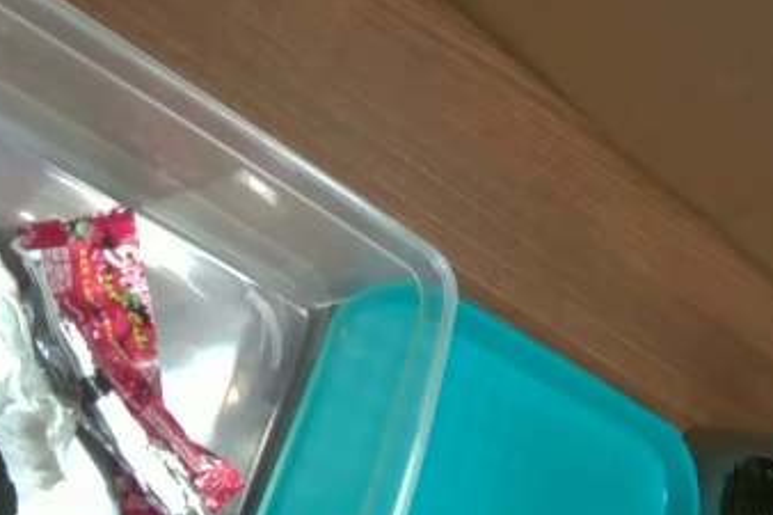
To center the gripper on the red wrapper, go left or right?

Left

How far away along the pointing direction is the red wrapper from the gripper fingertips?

19.0 centimetres

